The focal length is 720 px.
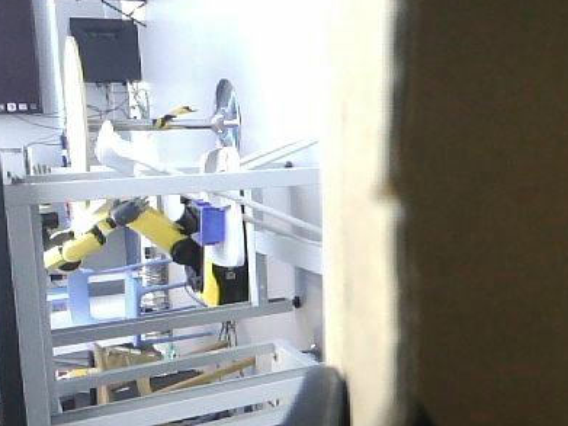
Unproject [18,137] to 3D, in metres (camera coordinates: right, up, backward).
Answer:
(-1.893, 0.540, -5.407)

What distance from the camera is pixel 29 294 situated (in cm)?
195.4

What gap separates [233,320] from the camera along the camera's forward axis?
3.655m

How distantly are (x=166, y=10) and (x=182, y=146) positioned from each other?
0.962 m

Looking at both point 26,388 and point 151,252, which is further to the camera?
point 151,252

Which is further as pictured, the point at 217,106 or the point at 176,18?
the point at 176,18

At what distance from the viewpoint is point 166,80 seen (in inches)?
203.54

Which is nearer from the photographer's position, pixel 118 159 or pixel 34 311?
pixel 34 311

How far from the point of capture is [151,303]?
5017 millimetres

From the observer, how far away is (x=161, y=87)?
5308 mm

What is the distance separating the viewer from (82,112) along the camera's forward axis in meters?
4.489

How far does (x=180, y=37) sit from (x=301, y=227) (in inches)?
91.60

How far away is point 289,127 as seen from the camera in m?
3.313

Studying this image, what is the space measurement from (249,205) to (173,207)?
7.702 ft

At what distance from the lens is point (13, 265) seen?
76.05 inches

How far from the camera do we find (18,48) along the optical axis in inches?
210.07

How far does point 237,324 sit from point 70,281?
1.283m

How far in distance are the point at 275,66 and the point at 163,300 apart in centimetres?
219.3

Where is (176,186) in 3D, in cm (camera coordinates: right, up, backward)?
(-30.4, 7.4, -208.6)

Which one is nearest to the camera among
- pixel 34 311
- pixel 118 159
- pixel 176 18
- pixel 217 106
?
pixel 34 311

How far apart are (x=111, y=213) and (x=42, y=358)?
7.915 ft

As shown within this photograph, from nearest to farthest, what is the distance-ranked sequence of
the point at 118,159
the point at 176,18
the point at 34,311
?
the point at 34,311, the point at 118,159, the point at 176,18

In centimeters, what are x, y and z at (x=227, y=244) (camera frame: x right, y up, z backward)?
(-24.0, -13.7, -309.8)
